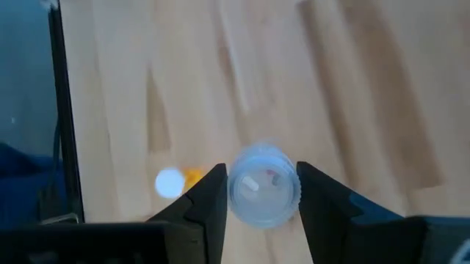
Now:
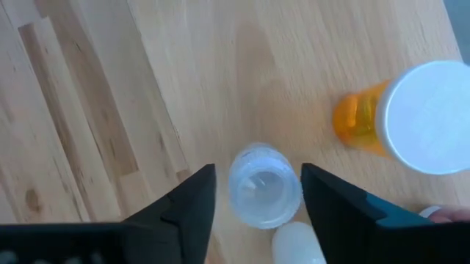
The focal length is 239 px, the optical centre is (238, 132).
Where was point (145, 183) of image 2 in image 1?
[453, 204]
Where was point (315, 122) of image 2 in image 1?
out of view
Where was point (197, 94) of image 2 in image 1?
out of view
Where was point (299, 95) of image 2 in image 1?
out of view
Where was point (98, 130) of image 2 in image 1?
[388, 125]
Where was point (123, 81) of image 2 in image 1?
[430, 65]
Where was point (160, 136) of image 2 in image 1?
out of view
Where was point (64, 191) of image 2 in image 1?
hidden
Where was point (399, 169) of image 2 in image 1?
out of view
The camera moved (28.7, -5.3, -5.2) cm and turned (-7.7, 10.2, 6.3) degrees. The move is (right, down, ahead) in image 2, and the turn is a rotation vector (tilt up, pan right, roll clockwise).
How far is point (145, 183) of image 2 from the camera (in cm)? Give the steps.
In image 1: (453, 204)
Lens distortion: small
With the camera's turn undone = (453, 204) rotated by (7.7, -10.2, -6.3) degrees = (386, 145)
Shift in x = 386 - 145 = 241 px
Pixels from centre = 386 - 238 = 148 px
Depth = (focal length · move right - pixels from centre · move ahead) / shift = (239 · 28.7 - 148 · (-5.2)) / 241 = (6859.3 - (-769.6)) / 241 = 7628.9 / 241 = 31.7 cm
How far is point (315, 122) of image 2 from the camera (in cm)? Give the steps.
In image 1: out of view, so can't triangulate
Estimated depth ≈ 15.8 cm
